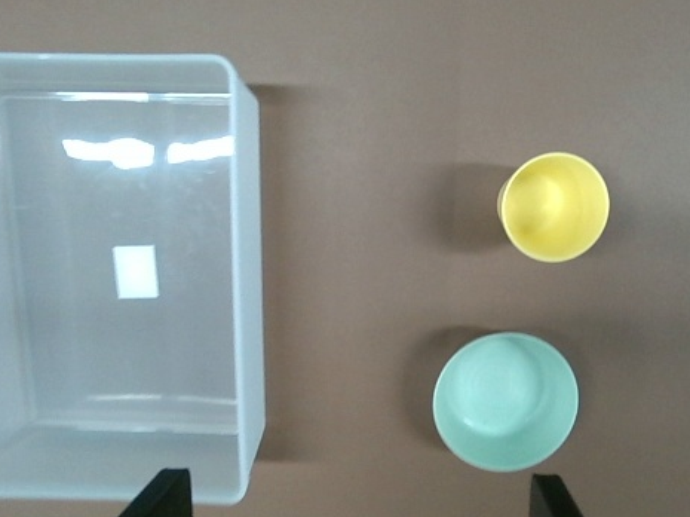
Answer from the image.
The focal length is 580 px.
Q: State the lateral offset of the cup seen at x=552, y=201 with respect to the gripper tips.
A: right by 13.9 cm
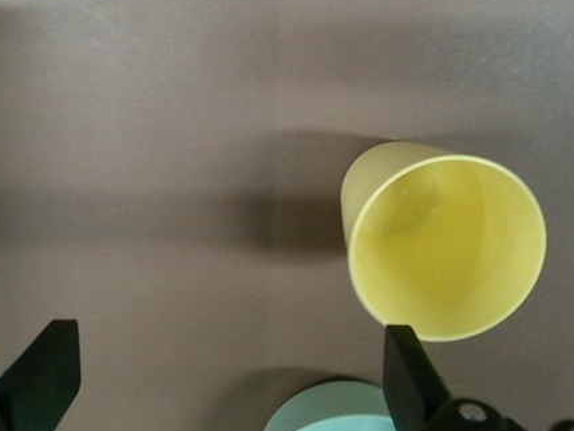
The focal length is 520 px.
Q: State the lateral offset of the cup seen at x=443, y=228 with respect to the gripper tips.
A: right by 10.2 cm
